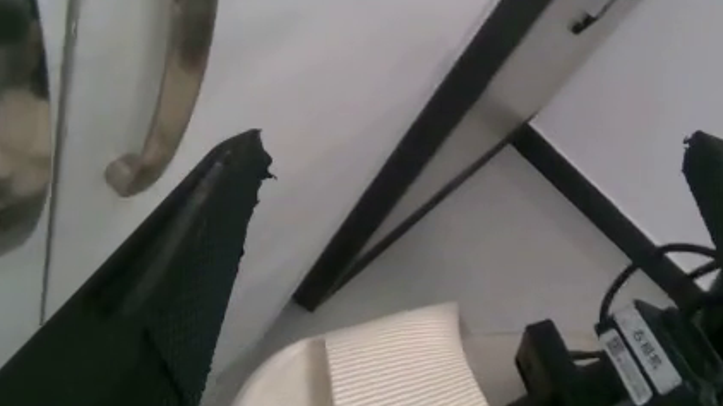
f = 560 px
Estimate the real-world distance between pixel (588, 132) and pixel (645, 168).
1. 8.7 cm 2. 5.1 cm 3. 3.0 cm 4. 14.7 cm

4

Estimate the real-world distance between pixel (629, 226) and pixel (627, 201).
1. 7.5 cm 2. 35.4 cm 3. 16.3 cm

1

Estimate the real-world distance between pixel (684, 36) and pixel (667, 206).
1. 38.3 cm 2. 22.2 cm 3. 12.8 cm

1

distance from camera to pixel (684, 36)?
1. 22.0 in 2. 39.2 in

2

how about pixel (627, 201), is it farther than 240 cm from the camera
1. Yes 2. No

2

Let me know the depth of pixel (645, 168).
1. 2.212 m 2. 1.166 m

2

